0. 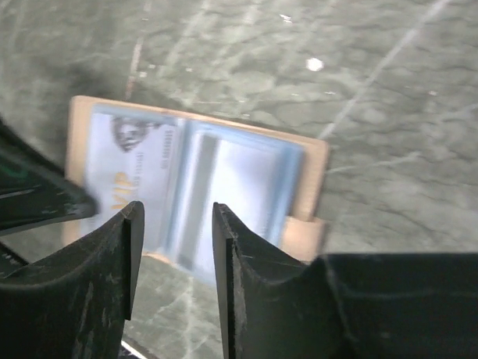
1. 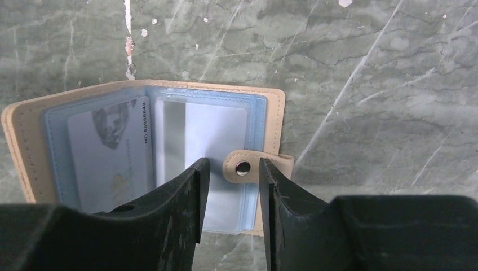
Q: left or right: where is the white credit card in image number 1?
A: left
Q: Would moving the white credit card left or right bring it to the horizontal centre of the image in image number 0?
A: right
